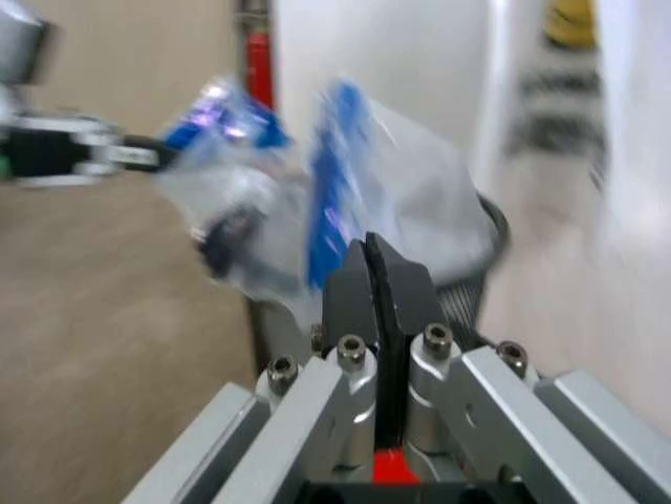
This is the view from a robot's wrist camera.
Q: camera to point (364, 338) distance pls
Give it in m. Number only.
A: 0.090
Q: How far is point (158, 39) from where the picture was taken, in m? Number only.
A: 1.729
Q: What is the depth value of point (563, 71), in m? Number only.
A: 0.374
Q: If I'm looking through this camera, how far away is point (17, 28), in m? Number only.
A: 0.245
